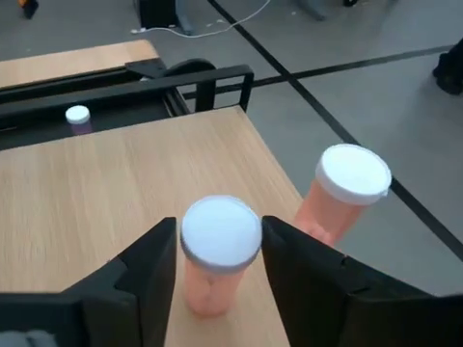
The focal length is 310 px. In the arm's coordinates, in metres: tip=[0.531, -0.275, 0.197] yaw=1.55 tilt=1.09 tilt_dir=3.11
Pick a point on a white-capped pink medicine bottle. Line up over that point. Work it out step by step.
White-capped pink medicine bottle: at (216, 253)
Going straight down, the gripper lands at: (218, 228)
Gap right in the image: about -0.001 m
Gap up in the image: about -0.012 m
Image right, in the arm's axes = (cos(yaw), sin(yaw)) = (cos(1.55), sin(1.55)) = (0.021, 1.000)
Image up, in the arm's axes = (-sin(yaw), cos(yaw)) = (-1.000, 0.021)
Move = gap right * image right + gap up * image up = -0.001 * (0.021, 1.000) + (-0.012) * (-1.000, 0.021) = (0.012, -0.001) m
New position = tip + move = (0.531, -0.275) + (0.012, -0.001) = (0.543, -0.276) m
Length of the move = sqrt(0.012^2 + (-0.001)^2) = 0.012 m
Already lined up (within 0.02 m)? 0.012 < 0.02, so yes
